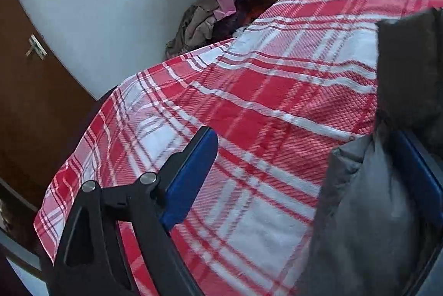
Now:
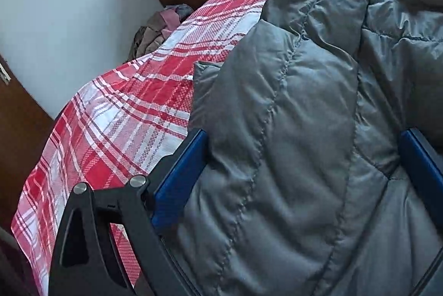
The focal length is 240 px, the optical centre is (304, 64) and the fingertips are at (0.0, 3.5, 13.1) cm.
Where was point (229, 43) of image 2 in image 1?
[343, 74]
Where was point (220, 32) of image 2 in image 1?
[320, 49]
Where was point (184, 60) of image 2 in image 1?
[269, 82]
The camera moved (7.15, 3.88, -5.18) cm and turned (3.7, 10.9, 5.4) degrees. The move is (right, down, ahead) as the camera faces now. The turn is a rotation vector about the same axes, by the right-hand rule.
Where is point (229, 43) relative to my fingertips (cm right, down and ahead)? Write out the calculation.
Same point in image 1: (343, 74)
Lens distortion: small
With the camera's turn undone = (343, 74) rotated by (-3.7, -10.9, -5.4) degrees = (299, 88)
Disparity in x = 299 − 229 = 70 px
Pixels from centre = 299 − 304 = -5 px
Depth = (focal length × move right − pixels from centre × move ahead) / disparity = (240 × 7.15 − (-5) × (-5.18)) / 70 = (1716 − 25.9) / 70 = 1690.1 / 70 = 24.1 cm
Right of the camera ≈ -7.8 cm
Down from the camera ≈ -2.1 cm
Offset = (right, down, depth) − fingertips = (-7.8, -2.1, 24.1) − (0.0, 3.5, 13.1) = (-7.8, -5.6, 11.0) cm
Between the fingers? no
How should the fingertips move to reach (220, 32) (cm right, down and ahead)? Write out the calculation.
Same point in image 1: (320, 49)
Lens distortion: too large to triangulate
Depth ≈ 27.1 cm
Right of the camera ≈ -10.0 cm
Down from the camera ≈ -3.8 cm
Offset = (right, down, depth) − fingertips = (-10.0, -3.8, 27.1) − (0.0, 3.5, 13.1) = (-10.0, -7.3, 14.0) cm
Between the fingers? no
